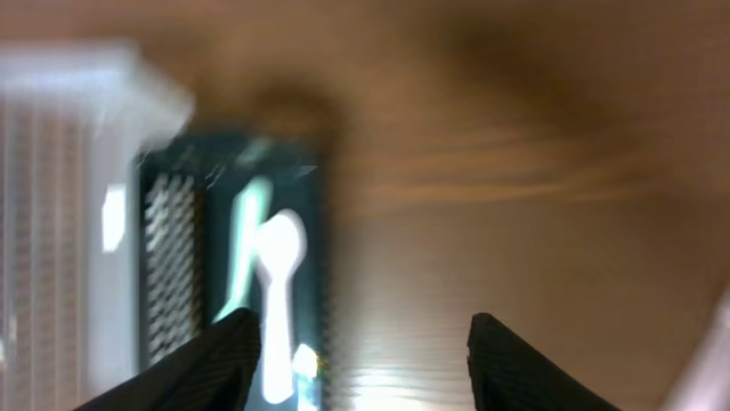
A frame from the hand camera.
the white plastic utensil at column 280, row 235 forward separation from the gripper tips along the approach axis ... 0.219 m.
TCP lateral offset to the white plastic utensil at column 280, row 235 ... 0.075 m left.
